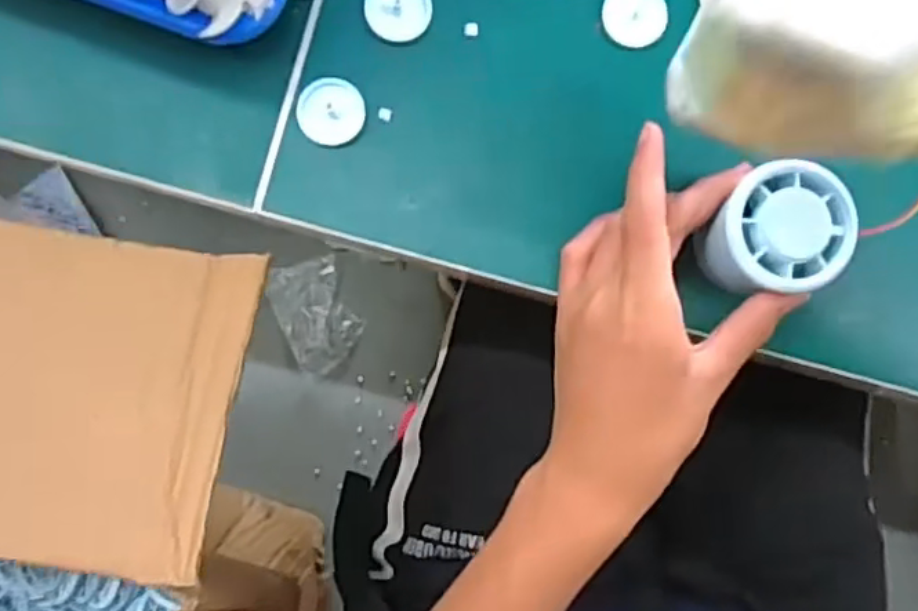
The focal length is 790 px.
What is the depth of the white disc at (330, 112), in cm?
37.9
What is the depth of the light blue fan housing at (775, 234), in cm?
36.0
